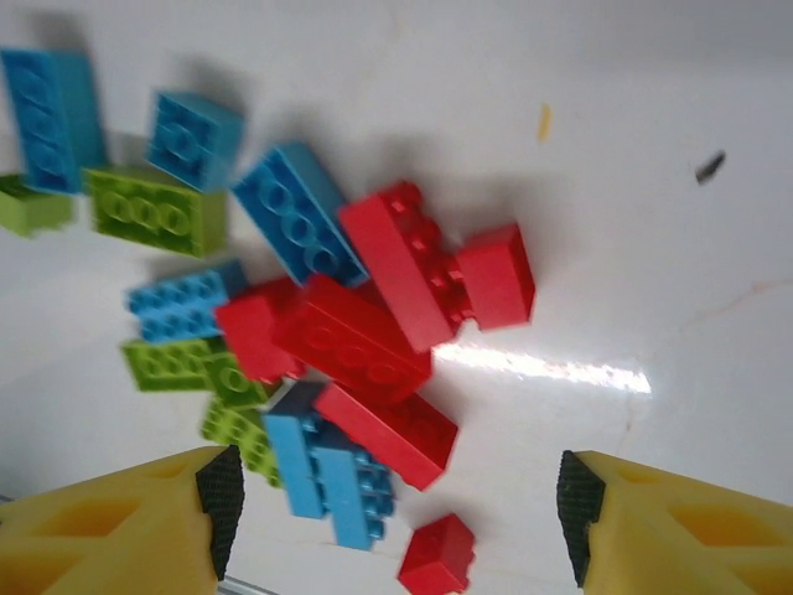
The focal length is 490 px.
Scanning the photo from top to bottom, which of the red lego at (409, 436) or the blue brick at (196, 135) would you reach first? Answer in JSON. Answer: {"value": "the blue brick"}
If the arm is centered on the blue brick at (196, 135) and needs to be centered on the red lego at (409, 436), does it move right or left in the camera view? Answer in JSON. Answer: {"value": "right"}
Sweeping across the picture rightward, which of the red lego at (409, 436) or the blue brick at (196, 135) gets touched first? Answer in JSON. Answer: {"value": "the blue brick"}
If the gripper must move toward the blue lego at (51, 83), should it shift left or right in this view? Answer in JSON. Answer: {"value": "left"}
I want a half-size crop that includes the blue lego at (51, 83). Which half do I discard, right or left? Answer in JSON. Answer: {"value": "right"}
